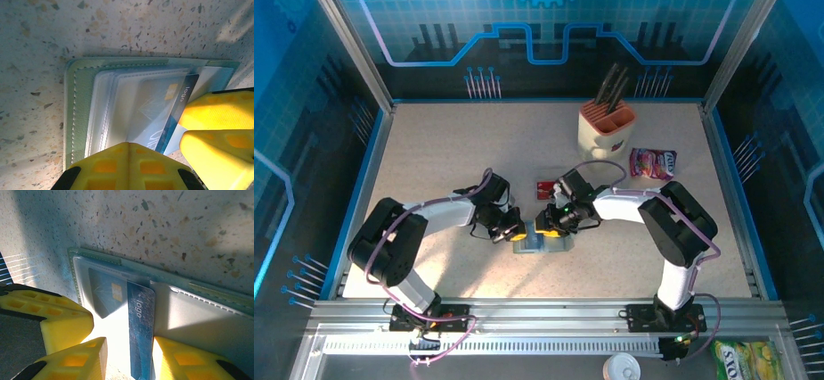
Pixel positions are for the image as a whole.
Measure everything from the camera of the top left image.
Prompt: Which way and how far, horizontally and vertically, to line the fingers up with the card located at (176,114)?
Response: 3.7 cm right, then 0.3 cm up

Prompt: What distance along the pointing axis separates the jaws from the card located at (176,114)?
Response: approx. 3.4 cm

